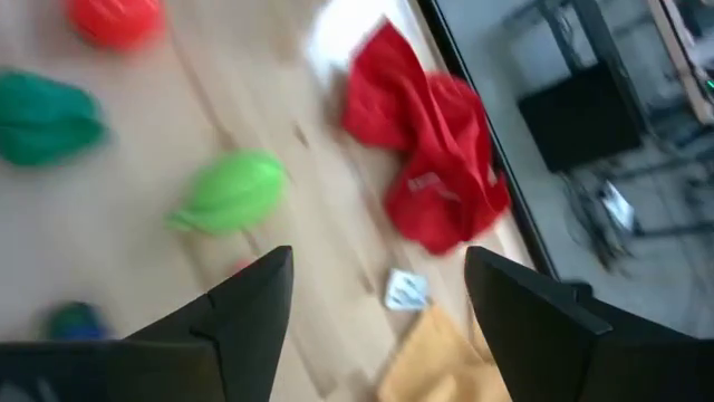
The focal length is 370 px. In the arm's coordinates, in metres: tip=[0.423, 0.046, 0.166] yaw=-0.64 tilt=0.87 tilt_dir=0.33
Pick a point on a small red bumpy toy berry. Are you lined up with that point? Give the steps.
Small red bumpy toy berry: at (117, 24)
Where the gripper would land if lowered vertically: (225, 294)
Gap right in the picture ≈ -0.094 m
Gap up in the picture ≈ 0.157 m
Picture right, in the arm's axes = (cos(yaw), sin(yaw)) = (cos(-0.64), sin(-0.64)) = (0.802, -0.597)
Picture up, in the arm's axes = (-sin(yaw), cos(yaw)) = (0.597, 0.802)
Move = gap right × picture right + gap up × picture up = -0.094 × (0.802, -0.597) + 0.157 × (0.597, 0.802) = (0.018, 0.182) m
Goal = tip + move = (0.423, 0.046) + (0.018, 0.182) = (0.441, 0.228) m
Length of the move = √(0.018² + 0.182²) = 0.183 m
Lined up (within 0.02 m)? 0.183 ≥ 0.02, so no
